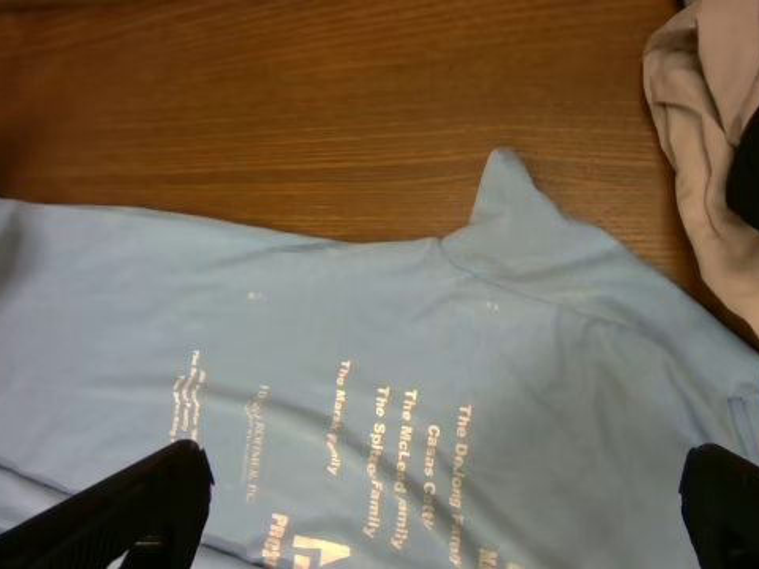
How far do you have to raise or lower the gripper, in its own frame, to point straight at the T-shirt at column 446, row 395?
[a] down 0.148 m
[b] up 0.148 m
a
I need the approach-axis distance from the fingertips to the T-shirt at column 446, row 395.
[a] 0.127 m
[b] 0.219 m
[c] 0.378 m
b
